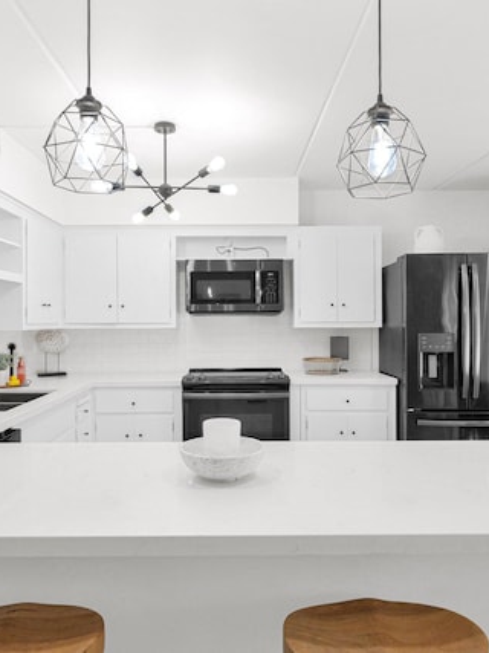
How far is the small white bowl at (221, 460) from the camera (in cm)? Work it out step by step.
Opposite edges: (179, 452), (263, 452)
True span ~ 19.8 cm
Span in the image = 263 - 179 = 84 px
Focal length ~ 550 px
Depth = focal length * true span / span in the image = 550 * 19.8 / 84 = 129.6 cm
